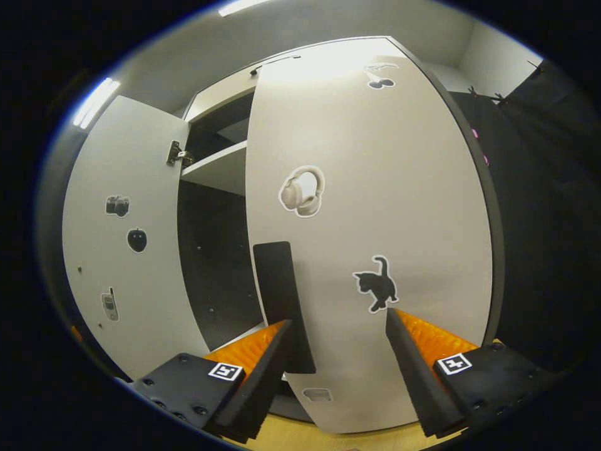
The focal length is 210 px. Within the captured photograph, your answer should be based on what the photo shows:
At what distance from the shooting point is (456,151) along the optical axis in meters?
0.16

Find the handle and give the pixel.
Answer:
(282, 300)

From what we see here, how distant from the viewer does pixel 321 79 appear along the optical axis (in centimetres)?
21.8

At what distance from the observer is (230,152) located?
0.984 feet

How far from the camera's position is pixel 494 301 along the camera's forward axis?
12.7 cm

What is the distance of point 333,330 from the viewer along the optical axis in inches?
7.17

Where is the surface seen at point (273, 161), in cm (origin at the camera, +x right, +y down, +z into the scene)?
(-3.3, -8.4, 22.0)

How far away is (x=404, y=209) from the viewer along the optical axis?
17.3 cm

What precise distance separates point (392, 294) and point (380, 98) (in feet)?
0.86

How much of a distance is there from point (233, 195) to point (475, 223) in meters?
0.56

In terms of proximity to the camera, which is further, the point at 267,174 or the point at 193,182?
the point at 193,182

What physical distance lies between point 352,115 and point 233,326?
574 mm

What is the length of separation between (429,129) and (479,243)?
156mm

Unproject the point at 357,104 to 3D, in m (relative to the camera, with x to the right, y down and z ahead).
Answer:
(0.063, -0.171, 0.198)

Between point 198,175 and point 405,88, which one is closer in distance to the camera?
point 405,88

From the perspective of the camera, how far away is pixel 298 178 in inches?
8.19

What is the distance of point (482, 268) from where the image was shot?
138 mm

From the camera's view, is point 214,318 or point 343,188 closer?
point 343,188
